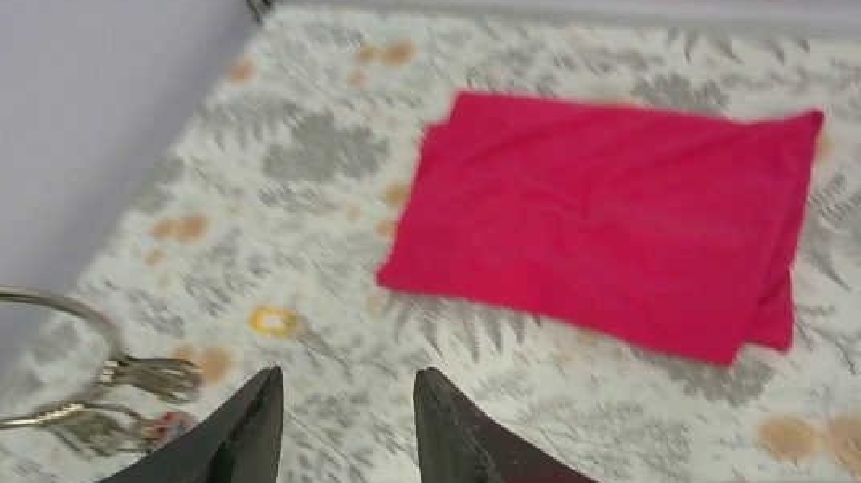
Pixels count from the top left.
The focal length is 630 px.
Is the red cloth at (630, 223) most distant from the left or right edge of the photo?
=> Left
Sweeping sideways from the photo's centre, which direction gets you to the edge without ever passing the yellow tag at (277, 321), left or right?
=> Right
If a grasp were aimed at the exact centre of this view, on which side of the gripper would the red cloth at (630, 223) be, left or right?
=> Right
